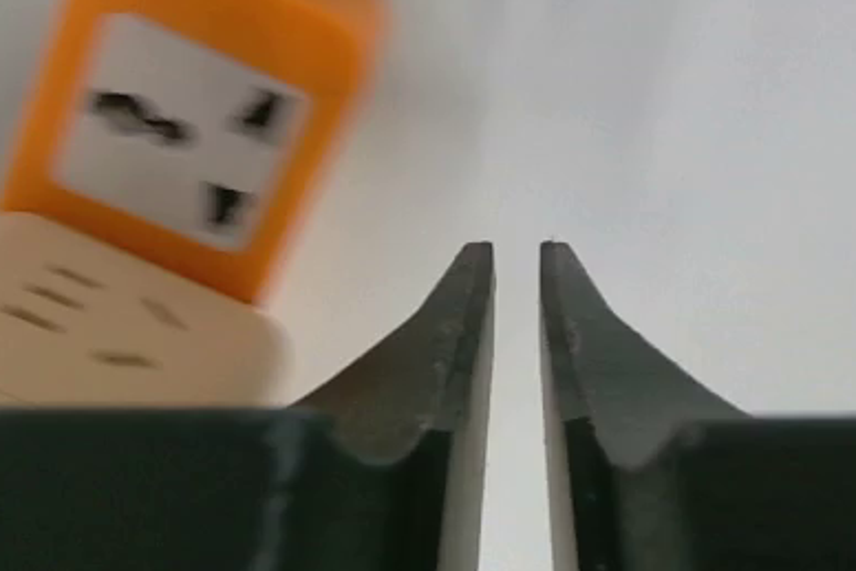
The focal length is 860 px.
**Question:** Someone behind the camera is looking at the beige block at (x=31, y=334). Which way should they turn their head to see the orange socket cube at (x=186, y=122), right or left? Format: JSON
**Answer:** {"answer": "right"}

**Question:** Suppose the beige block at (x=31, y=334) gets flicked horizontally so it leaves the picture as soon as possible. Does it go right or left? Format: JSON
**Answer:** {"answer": "left"}

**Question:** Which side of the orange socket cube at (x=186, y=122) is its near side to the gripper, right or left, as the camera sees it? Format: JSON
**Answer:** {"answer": "right"}

